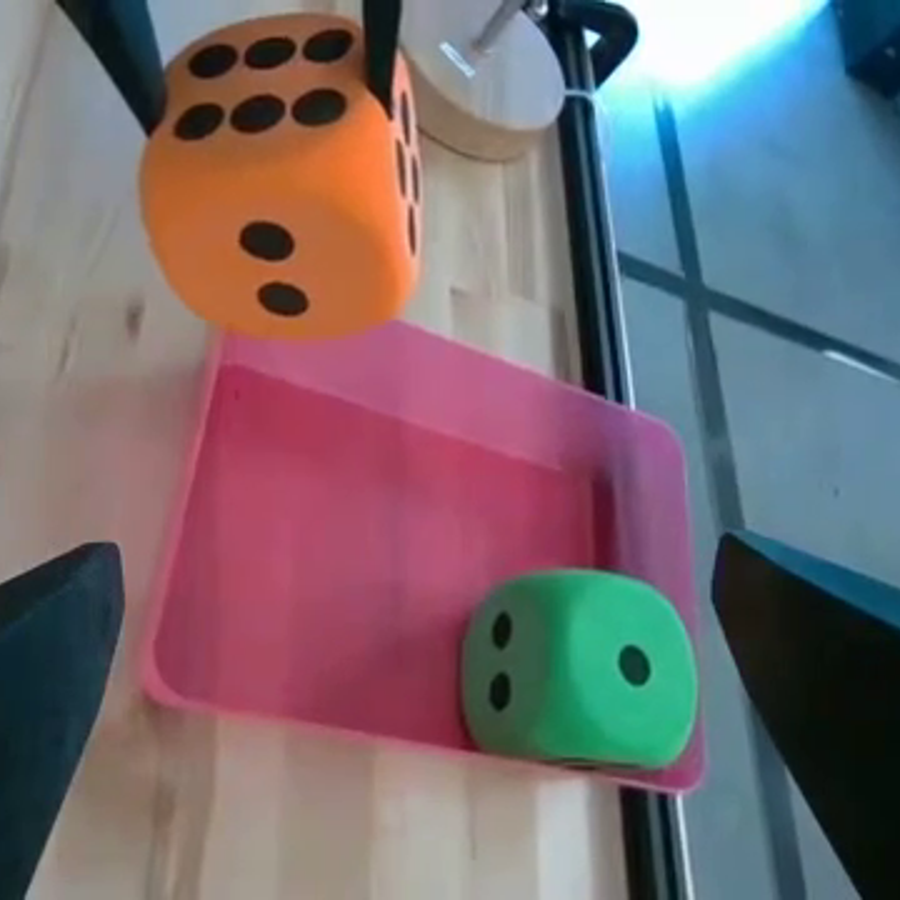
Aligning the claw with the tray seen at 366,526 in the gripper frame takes 0.4 in to the left and 5.0 in down.
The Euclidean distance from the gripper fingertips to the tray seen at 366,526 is 12.0 in.
